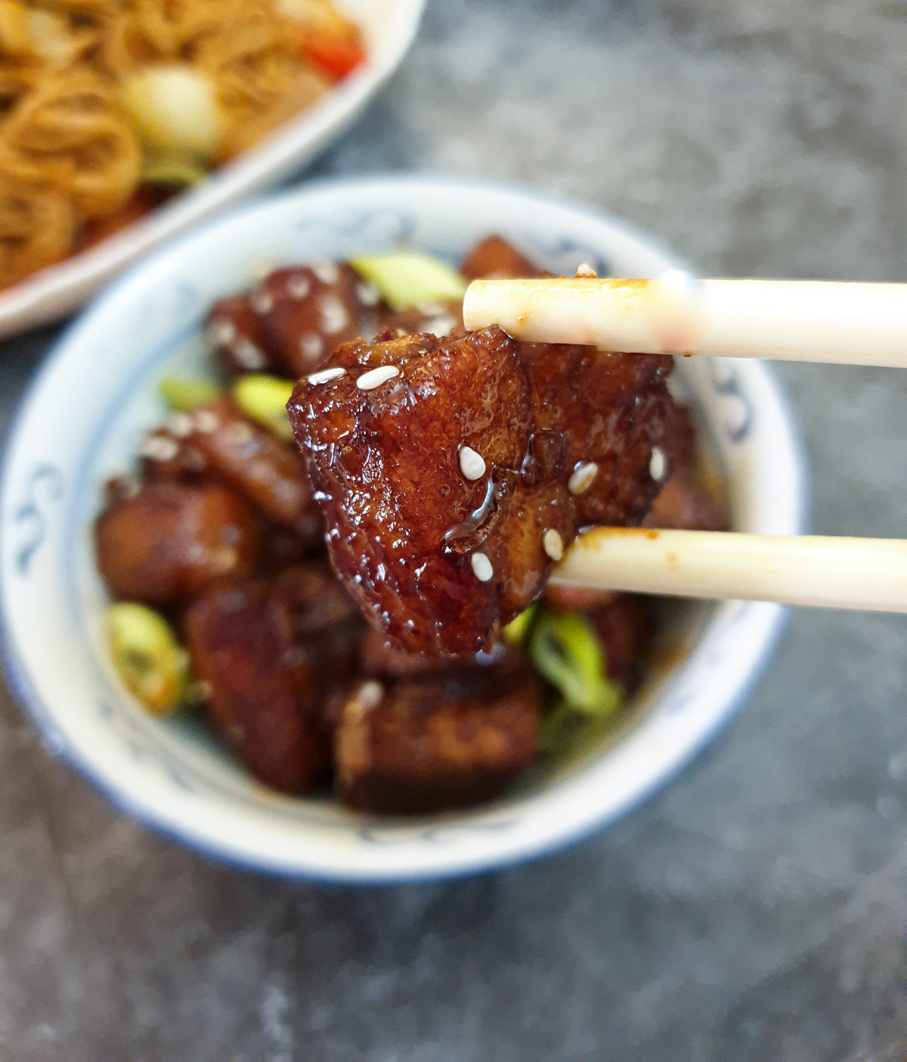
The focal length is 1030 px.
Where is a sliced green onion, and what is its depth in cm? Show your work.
Position in the image: (411, 278)
Edges: (349, 264), (465, 288)
Size in the image = sqrt((465 - 349)^2 + (288 - 264)^2) = 118 px
Actual size: about 1.6 cm
Depth = focal length * actual size / size in the image = 1030 * 1.6 / 118 = 14.0 cm
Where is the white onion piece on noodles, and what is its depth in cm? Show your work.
Position in the image: (175, 109)
Edges: (133, 75), (219, 147)
Size in the image = sqrt((219 - 133)^2 + (147 - 75)^2) = 112 px
Actual size: about 1.9 cm
Depth = focal length * actual size / size in the image = 1030 * 1.9 / 112 = 17.5 cm
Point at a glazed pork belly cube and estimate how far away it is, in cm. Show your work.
Position in the image: (472, 471)
Edges: (329, 531), (667, 394)
Size in the image = sqrt((667 - 329)^2 + (531 - 394)^2) = 365 px
Actual size: about 3.1 cm
Depth = focal length * actual size / size in the image = 1030 * 3.1 / 365 = 8.7 cm
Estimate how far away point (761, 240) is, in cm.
17.4
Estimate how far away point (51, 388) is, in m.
0.126
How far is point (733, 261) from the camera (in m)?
0.172
